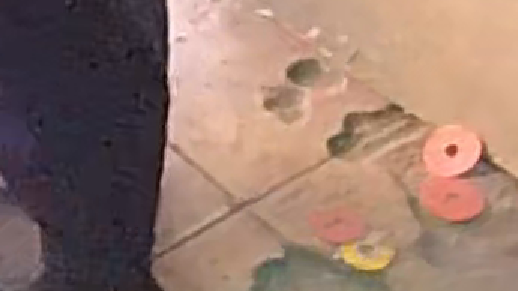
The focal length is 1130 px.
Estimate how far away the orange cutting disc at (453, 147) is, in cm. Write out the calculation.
Edges: (422, 150), (484, 150)
Real size ~ 6.9 cm
Size in pixels = 484 - 422 = 62 px
Depth = focal length * real size / size in pixels = 1130 * 6.9 / 62 = 125.8 cm
